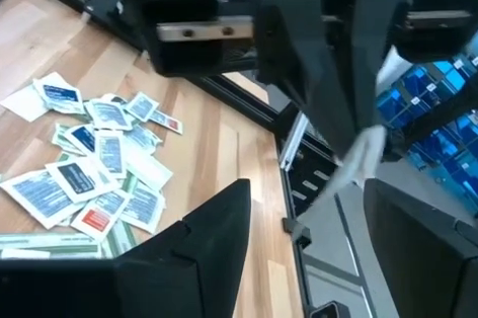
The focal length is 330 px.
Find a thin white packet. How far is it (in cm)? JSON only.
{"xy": [93, 222], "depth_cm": 31.5}
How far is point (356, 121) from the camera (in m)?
0.142
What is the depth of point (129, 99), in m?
0.476
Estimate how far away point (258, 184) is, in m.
0.554
